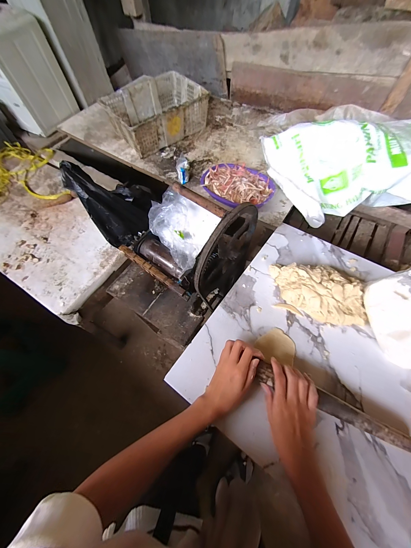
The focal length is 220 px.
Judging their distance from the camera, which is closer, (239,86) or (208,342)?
(208,342)

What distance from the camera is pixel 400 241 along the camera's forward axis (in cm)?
91.7

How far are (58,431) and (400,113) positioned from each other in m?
2.33

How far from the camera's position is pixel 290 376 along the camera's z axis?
1.214ft

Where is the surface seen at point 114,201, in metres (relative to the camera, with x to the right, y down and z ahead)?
(-0.340, -0.269, 0.815)

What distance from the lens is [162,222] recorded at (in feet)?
1.83

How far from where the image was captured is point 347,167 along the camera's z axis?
0.81 metres

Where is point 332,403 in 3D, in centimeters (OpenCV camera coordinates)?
(20.9, 21.4, 36.1)

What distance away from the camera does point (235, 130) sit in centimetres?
119.2

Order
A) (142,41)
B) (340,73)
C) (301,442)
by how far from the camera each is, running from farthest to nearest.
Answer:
(142,41)
(340,73)
(301,442)

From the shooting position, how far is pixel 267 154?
2.990 feet

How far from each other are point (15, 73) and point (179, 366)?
1533 millimetres

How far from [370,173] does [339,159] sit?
12.2cm

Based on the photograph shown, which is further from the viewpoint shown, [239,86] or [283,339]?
[239,86]

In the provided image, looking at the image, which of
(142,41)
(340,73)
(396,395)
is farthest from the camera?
(142,41)

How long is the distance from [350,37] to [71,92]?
1.44 metres

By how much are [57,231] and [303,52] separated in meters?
1.42

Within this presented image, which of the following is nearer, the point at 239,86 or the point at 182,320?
the point at 182,320

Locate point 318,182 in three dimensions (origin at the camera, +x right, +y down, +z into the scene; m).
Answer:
(0.440, -0.355, 0.850)

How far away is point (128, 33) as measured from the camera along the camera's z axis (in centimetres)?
139.5

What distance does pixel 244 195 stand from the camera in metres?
0.86

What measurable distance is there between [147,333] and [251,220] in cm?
98.8

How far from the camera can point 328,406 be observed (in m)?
0.36
